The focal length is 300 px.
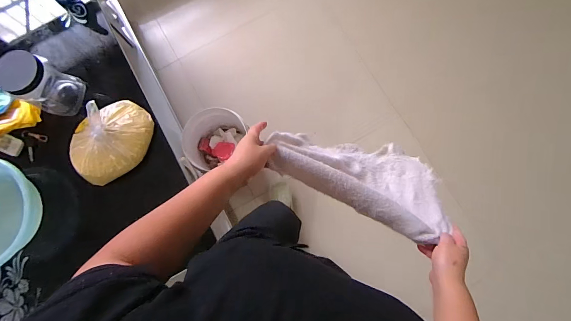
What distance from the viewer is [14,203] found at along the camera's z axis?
0.975 metres

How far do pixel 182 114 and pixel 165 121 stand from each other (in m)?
0.239

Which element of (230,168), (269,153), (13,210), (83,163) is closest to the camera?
(230,168)

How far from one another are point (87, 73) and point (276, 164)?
0.862 meters

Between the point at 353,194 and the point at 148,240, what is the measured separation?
1.175 feet

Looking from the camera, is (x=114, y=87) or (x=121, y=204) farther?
(x=114, y=87)

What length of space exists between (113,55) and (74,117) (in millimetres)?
280

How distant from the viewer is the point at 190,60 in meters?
1.556

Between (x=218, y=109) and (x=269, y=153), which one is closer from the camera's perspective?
(x=269, y=153)

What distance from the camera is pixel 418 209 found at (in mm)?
635

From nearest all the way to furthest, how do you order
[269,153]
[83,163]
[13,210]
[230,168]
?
[230,168], [269,153], [83,163], [13,210]

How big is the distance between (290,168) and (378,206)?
0.187 metres

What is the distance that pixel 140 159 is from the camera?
0.943 metres

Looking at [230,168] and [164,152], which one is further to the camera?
[164,152]

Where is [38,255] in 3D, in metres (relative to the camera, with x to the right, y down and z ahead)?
(-0.769, 0.296, 0.922)

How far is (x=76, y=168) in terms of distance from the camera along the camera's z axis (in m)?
0.895

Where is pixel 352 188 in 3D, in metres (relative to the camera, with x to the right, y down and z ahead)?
(0.127, 0.053, 0.561)

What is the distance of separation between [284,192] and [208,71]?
79.3 centimetres

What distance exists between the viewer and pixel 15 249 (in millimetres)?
872

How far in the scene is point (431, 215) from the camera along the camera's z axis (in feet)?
1.983

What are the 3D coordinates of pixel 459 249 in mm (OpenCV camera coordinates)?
(303, 155, 515)

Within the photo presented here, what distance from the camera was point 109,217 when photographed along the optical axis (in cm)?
95.4

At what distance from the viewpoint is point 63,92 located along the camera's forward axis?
0.951 meters
